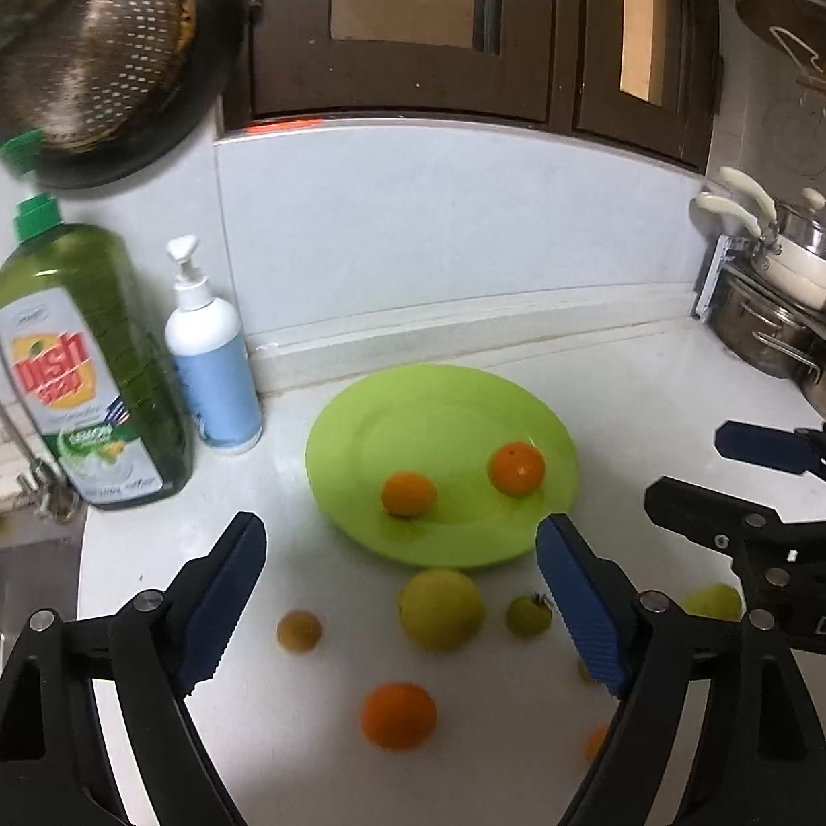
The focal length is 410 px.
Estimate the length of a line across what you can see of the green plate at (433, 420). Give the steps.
Real size ~ 21.8 cm
Edge pixels: (306, 461), (578, 471)
Size in pixels = sqrt((578 - 306)**2 + (471 - 461)**2) = 272 px
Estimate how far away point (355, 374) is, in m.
0.432
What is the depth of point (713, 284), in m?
0.540
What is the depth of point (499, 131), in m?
0.335
